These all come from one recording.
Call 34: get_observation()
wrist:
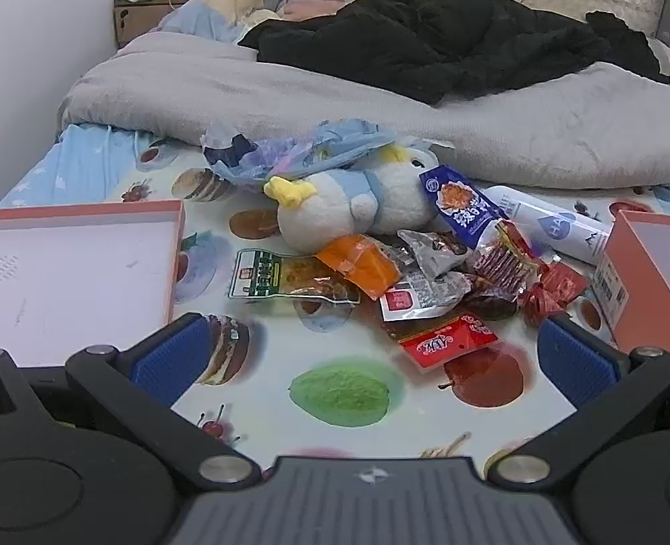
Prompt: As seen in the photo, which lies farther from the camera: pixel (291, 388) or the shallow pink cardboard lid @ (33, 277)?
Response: shallow pink cardboard lid @ (33, 277)

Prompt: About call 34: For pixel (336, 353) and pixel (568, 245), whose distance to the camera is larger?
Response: pixel (568, 245)

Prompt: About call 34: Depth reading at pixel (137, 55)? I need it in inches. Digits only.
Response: 35.4

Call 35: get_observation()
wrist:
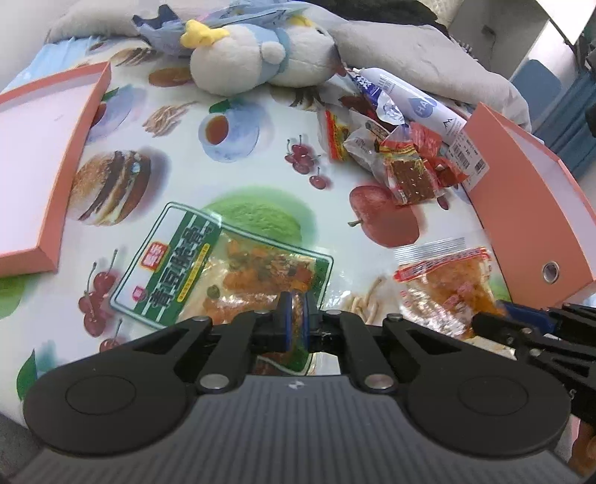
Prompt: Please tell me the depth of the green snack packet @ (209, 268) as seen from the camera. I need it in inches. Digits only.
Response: 7.8

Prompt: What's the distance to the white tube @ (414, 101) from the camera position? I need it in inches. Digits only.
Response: 15.6

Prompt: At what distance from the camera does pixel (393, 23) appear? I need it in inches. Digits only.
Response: 23.5

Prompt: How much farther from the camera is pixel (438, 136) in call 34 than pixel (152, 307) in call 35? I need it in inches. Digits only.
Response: 22.5

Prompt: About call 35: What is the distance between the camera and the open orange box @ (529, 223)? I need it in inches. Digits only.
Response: 9.8

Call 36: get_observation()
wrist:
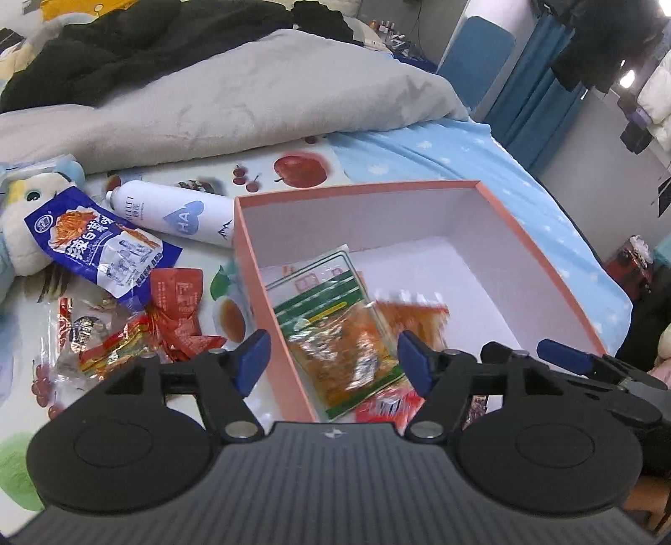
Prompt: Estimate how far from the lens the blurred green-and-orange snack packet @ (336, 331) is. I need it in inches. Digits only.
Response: 11.8

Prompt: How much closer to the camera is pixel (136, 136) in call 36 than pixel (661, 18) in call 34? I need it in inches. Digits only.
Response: 52.5

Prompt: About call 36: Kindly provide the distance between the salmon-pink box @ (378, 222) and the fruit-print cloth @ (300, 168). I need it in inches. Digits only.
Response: 7.3

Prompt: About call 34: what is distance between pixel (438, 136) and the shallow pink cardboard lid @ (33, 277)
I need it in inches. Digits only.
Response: 23.9

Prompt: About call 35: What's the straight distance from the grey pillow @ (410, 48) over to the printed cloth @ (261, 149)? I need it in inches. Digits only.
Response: 20.4

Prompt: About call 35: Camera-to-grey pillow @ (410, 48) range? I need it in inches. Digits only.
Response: 20.4

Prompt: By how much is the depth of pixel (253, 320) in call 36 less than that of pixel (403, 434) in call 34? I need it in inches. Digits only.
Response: 5.8

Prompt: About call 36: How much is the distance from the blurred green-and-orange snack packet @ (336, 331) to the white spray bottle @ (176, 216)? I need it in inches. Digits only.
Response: 8.6

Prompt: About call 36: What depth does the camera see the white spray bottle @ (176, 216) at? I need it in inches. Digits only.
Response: 12.8

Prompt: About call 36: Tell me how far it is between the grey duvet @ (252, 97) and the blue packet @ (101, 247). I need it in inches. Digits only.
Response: 13.7

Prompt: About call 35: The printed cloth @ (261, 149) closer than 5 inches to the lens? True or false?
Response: false

